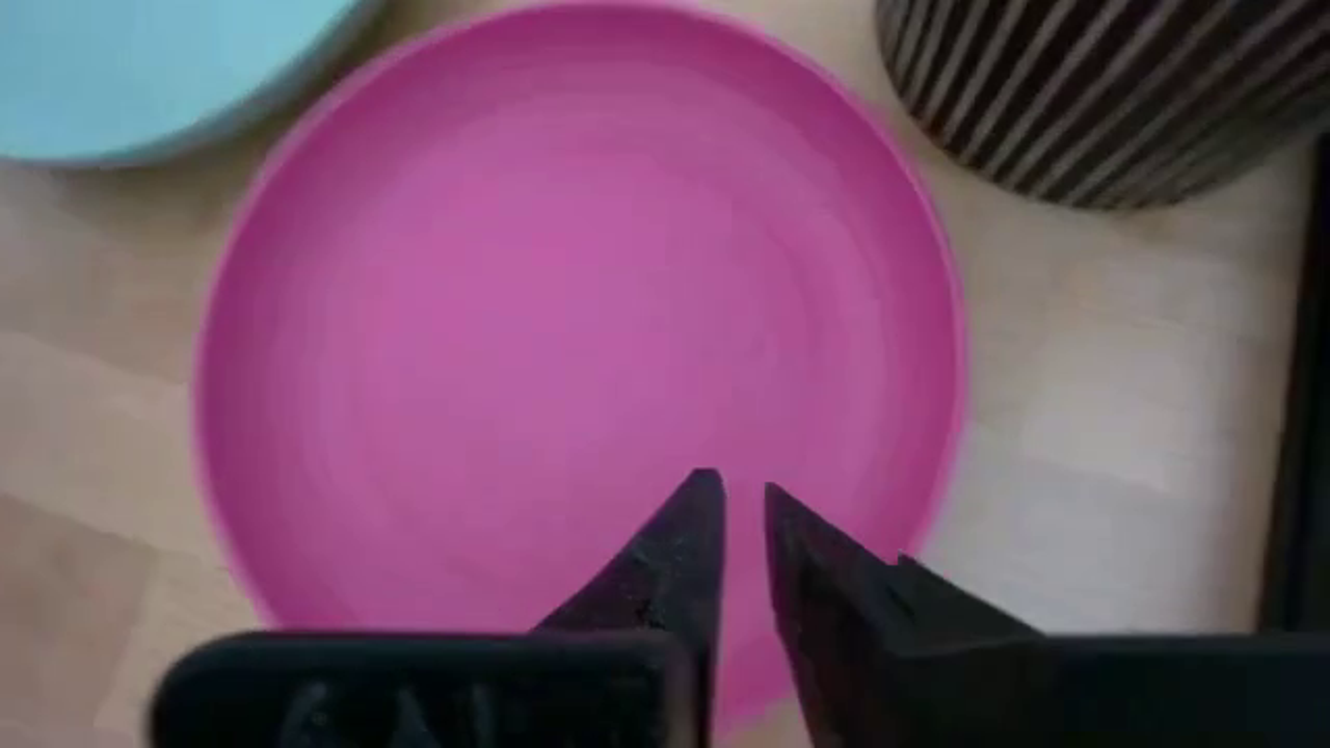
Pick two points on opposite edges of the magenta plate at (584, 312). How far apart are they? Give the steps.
Real size ≈ 18.9 cm
Edges: (226, 248), (954, 439)
Size in pixels = √((954 − 226)² + (439 − 248)²) = 753 px
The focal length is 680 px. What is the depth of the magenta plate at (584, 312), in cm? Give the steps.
Depth = focal length × real size / size in pixels = 680 × 18.9 / 753 = 17.1 cm
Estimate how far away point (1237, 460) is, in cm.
16.3
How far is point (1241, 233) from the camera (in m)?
0.173
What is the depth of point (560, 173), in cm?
19.5
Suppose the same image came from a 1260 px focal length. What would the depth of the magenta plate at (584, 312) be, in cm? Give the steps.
Depth = focal length × real size / size in pixels = 1260 × 18.9 / 753 = 31.6 cm
